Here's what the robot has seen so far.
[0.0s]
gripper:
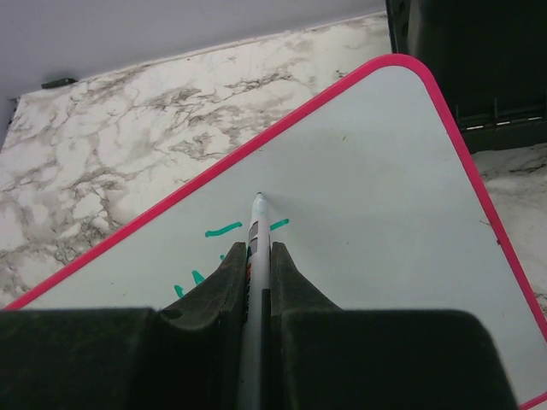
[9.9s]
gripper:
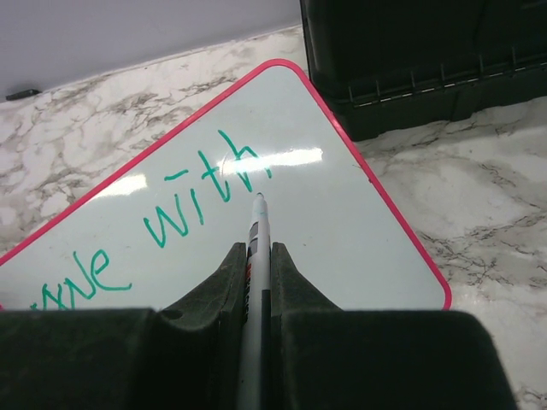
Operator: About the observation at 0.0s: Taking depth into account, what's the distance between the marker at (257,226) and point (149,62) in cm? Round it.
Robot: 53
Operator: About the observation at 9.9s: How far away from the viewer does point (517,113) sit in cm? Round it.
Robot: 38
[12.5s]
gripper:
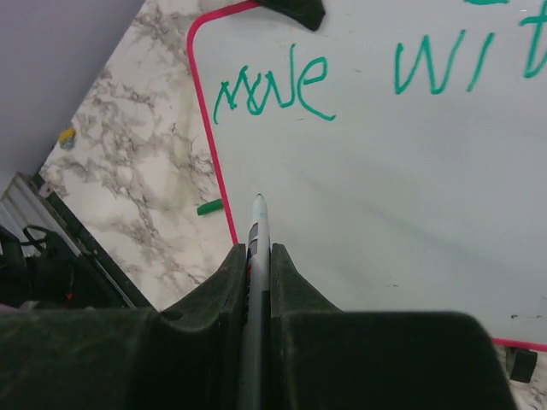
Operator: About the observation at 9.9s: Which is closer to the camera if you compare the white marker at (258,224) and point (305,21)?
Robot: white marker at (258,224)
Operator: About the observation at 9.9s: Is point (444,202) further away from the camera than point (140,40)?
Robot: no
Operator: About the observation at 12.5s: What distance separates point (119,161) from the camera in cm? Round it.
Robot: 54
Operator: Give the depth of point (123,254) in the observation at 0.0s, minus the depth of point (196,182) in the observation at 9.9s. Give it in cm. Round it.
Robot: -10
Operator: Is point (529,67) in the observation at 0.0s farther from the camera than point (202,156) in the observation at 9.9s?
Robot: no
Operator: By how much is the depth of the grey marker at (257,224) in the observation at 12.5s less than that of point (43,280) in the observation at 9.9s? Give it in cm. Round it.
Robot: 14
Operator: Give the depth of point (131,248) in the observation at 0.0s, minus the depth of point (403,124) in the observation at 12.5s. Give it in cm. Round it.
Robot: -4
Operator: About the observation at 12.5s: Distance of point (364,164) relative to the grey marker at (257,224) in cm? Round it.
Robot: 13
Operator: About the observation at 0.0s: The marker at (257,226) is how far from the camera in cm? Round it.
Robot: 16
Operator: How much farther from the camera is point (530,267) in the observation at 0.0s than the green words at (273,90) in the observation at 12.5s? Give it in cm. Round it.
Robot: 4
